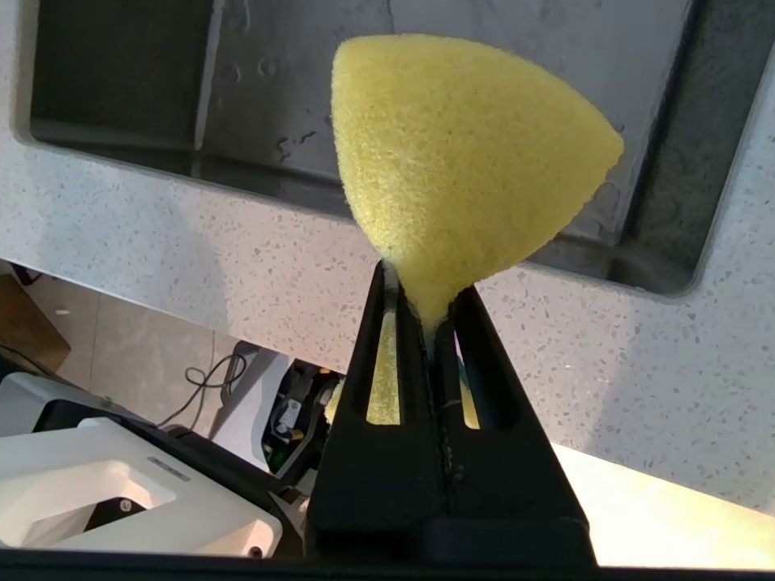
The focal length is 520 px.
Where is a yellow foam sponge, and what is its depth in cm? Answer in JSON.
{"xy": [477, 148], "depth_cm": 10.3}
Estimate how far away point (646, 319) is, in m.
0.302
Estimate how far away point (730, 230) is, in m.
0.289
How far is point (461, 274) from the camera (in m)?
0.107
